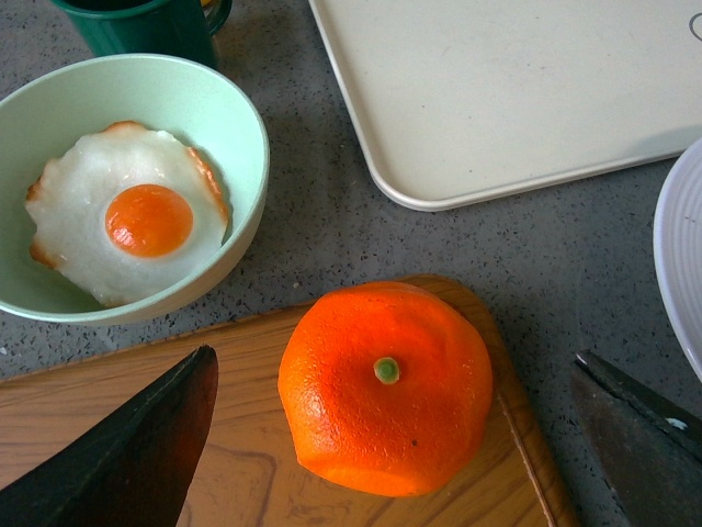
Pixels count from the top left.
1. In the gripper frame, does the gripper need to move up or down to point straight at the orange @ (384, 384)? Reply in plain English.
In the gripper's frame, pointing straight at the orange @ (384, 384) requires the gripper to move down.
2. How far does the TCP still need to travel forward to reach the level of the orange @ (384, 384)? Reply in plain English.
Projected onto the approach axis, the distance from the fingertips to the orange @ (384, 384) comes to 1.8 centimeters.
